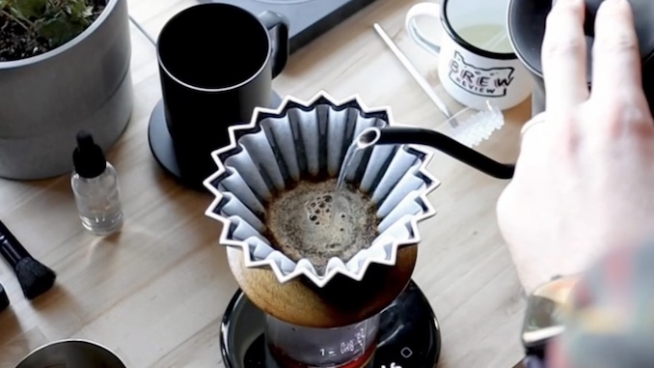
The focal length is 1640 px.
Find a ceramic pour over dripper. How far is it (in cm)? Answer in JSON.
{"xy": [316, 157], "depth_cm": 106.3}
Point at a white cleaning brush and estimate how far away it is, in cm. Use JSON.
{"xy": [463, 120], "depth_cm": 120.6}
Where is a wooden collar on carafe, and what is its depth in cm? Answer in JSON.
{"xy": [327, 297], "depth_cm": 99.4}
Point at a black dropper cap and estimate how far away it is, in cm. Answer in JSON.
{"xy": [88, 156], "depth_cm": 108.3}
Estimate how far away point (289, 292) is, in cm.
99.5
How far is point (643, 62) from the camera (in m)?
0.956
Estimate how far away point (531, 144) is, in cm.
96.8
